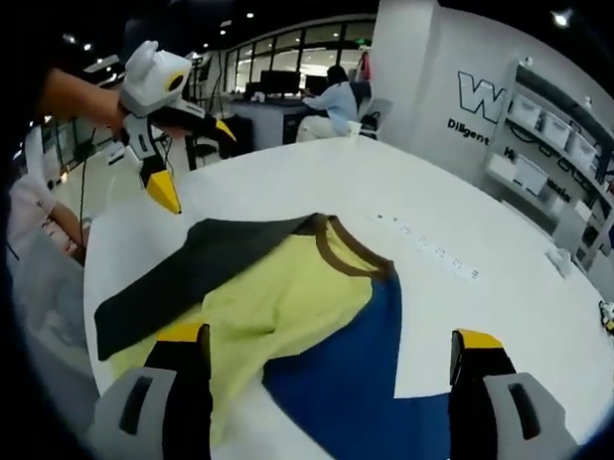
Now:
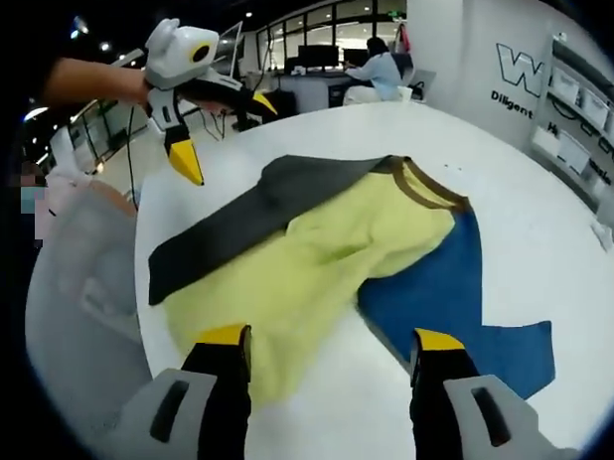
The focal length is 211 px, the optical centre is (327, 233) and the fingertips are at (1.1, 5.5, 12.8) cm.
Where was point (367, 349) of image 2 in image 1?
[274, 427]
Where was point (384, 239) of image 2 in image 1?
[292, 318]
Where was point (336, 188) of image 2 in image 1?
[255, 255]
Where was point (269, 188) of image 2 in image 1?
[194, 252]
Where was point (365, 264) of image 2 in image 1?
[265, 349]
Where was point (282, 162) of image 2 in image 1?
[205, 226]
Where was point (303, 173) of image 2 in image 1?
[224, 238]
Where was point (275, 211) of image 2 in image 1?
[196, 280]
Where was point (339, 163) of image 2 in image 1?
[261, 225]
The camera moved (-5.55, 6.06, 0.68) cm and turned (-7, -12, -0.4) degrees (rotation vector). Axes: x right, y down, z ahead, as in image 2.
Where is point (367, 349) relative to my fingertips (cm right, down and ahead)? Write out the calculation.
In image 1: (274, 427)
Lens distortion: too large to triangulate
Depth ≈ 16.2 cm
Right of the camera ≈ 3.5 cm
Down from the camera ≈ 10.1 cm
Offset = (right, down, depth) - fingertips = (3.5, 10.1, 16.2) - (1.1, 5.5, 12.8) = (2.4, 4.6, 3.4) cm
Would closing now pinch that exact spot? no
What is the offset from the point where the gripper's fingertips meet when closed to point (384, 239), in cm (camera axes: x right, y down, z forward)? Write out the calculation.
In image 1: (292, 318)
Lens distortion: too large to triangulate
Depth ≈ 23.2 cm
Right of the camera ≈ 6.5 cm
Down from the camera ≈ 0.7 cm
Offset = (right, down, depth) - fingertips = (6.5, 0.7, 23.2) - (1.1, 5.5, 12.8) = (5.4, -4.8, 10.4) cm
Would closing now pinch that exact spot? no
